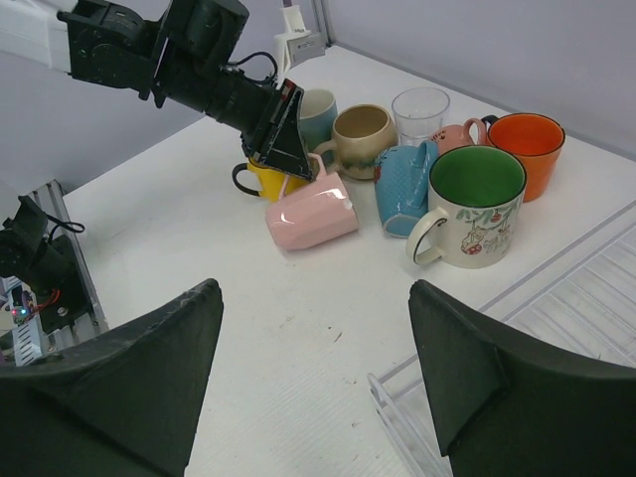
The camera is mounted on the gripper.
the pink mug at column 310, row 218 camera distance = 505mm.
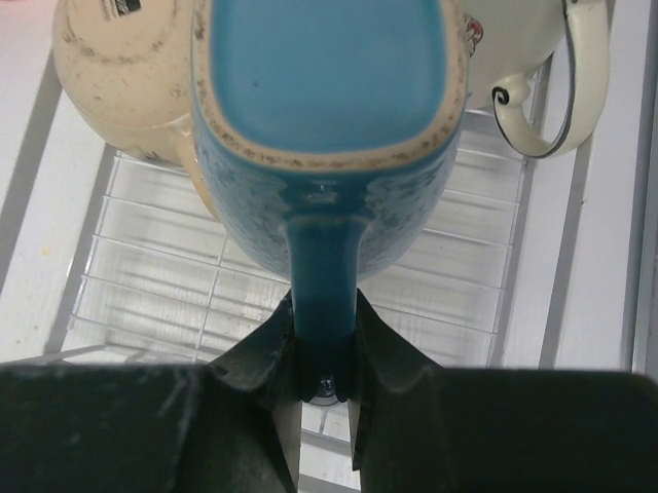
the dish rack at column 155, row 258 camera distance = 292mm.
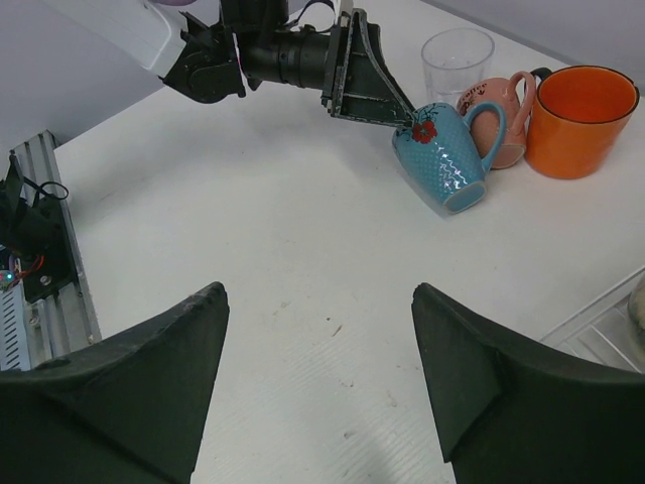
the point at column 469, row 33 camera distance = 476mm.
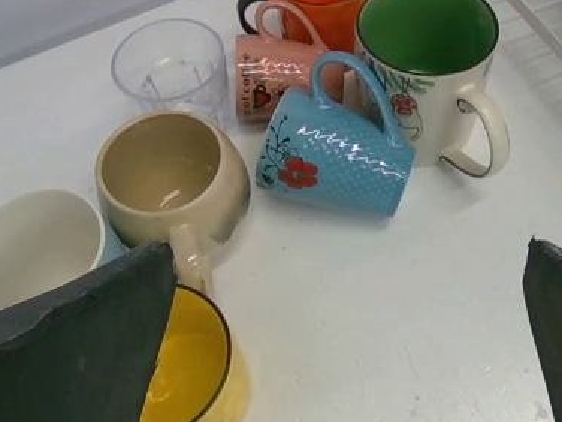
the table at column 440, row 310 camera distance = 414mm.
